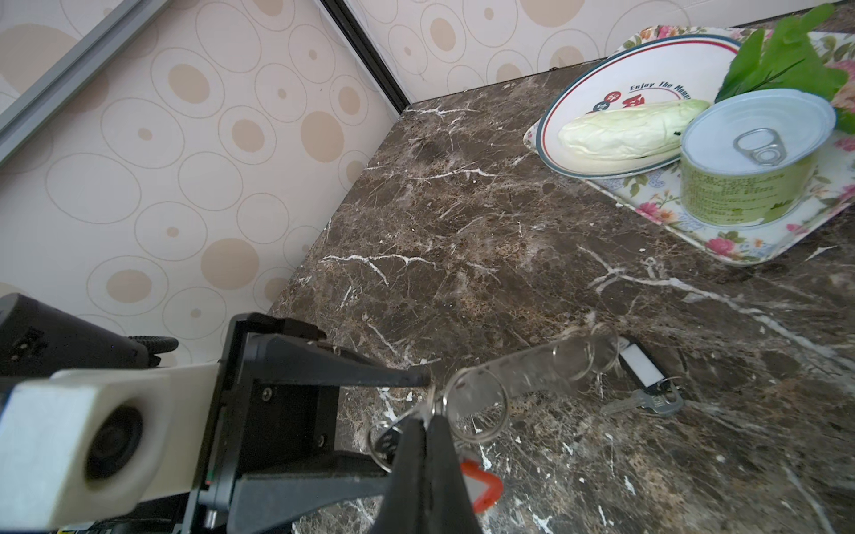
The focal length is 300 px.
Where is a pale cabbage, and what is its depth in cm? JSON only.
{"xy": [633, 132], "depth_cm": 28.6}
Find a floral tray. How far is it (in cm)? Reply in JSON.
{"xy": [648, 193], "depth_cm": 29.6}
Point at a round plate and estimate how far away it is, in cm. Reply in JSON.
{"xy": [678, 67], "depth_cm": 33.3}
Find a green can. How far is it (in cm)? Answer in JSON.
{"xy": [749, 145], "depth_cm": 20.9}
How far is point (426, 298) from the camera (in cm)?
39.8
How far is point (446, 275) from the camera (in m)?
0.400
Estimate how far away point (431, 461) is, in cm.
7.4
